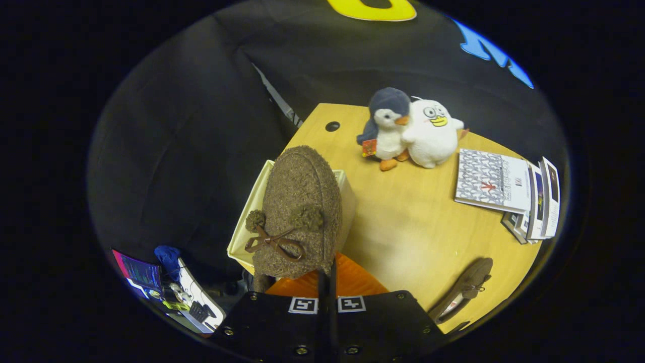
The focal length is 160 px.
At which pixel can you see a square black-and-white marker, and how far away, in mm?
(303, 304), 62 mm

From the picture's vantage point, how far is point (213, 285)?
2.823 ft

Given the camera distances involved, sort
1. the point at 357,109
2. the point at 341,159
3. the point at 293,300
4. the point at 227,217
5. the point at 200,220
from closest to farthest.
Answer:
the point at 293,300, the point at 341,159, the point at 357,109, the point at 200,220, the point at 227,217

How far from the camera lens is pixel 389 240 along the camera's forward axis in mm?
366

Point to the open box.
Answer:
[251, 232]

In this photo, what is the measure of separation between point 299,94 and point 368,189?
0.673 metres

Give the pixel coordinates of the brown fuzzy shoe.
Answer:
[297, 201]

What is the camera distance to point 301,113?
0.914m

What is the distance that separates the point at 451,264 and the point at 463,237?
84mm

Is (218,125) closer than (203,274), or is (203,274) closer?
(218,125)

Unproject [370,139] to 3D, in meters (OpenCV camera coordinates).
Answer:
(0.097, -0.129, 0.363)

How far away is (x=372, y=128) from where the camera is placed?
1.157 ft

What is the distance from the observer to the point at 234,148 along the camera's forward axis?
72.9cm

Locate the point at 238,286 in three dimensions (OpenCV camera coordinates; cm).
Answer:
(-82.1, 103.3, 108.2)

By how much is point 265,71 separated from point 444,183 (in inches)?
37.55

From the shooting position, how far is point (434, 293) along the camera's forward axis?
262mm

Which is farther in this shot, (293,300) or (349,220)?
(349,220)

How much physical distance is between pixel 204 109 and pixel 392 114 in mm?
743

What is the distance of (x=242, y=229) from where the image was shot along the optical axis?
0.320 metres

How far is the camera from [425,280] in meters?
0.290
